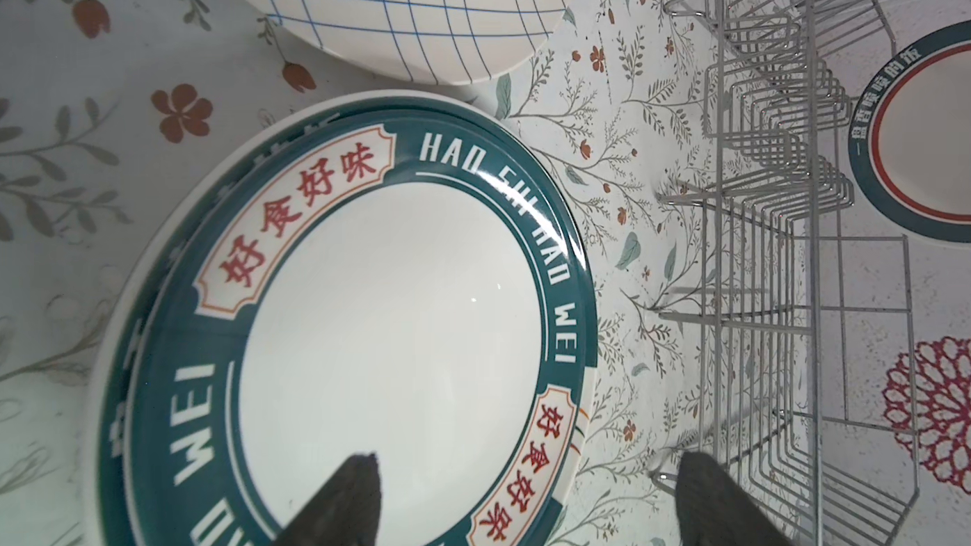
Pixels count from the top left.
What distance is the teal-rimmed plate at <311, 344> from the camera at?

Roughly 0.164 metres

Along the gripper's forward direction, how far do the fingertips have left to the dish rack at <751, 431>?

Roughly 0.255 metres

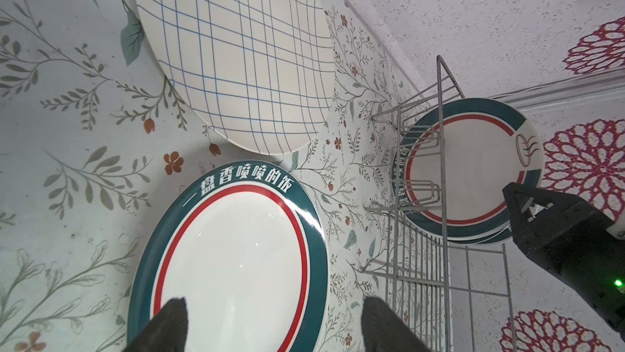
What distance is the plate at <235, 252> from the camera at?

Roughly 0.231 metres

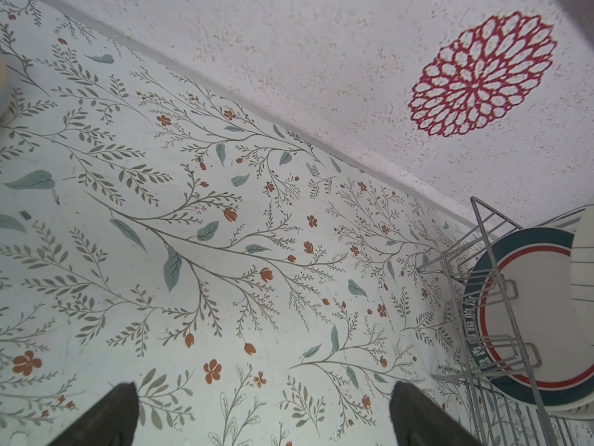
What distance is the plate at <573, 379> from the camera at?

Roughly 0.279 metres

